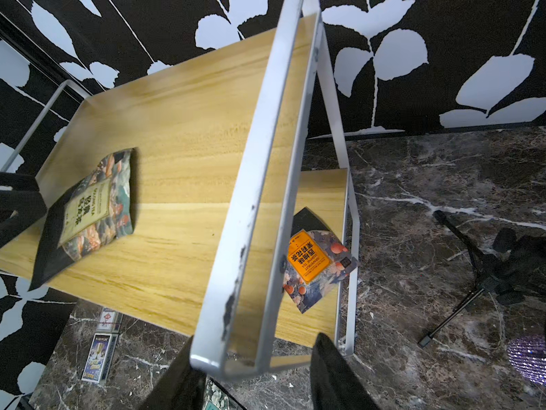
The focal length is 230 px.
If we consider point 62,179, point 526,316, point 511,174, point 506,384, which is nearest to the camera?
point 62,179

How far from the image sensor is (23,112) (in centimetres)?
51.8

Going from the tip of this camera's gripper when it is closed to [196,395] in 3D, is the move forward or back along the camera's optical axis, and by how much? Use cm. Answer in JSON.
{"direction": "back", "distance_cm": 2.0}

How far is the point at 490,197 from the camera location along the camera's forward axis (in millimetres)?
382

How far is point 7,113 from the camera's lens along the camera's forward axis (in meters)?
0.494

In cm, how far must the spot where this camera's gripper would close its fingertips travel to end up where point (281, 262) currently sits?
3.2

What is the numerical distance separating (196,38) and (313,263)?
434 millimetres

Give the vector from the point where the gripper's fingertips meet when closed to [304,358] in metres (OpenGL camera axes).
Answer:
(0.027, -0.041, -0.056)

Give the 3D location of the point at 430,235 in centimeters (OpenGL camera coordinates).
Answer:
(24.9, -4.6, -38.5)

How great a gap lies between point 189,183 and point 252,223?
7.3 centimetres

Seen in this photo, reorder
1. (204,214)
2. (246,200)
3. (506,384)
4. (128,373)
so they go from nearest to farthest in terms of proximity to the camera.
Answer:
(246,200) → (204,214) → (506,384) → (128,373)

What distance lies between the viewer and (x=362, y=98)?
46.8 cm

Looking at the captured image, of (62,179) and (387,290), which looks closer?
(62,179)

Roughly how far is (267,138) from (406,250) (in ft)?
1.245

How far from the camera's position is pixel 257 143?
9.1 cm

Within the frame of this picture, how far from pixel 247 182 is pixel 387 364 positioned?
14.60 inches

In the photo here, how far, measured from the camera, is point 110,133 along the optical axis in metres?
0.202

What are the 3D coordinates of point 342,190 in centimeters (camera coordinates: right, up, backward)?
(8.4, 1.6, -29.0)

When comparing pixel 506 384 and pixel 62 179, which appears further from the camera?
pixel 506 384

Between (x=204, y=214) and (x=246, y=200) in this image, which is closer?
(x=246, y=200)

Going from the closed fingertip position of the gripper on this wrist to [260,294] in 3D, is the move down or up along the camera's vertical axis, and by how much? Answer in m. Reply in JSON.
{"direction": "up", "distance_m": 0.020}

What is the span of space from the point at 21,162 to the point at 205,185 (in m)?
0.704

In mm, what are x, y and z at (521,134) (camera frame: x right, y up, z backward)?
(401, 106, -407)

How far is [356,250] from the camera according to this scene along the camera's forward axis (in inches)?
16.17

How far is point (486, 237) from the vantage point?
0.361 m

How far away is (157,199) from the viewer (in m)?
0.138

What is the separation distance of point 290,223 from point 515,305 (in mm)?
388
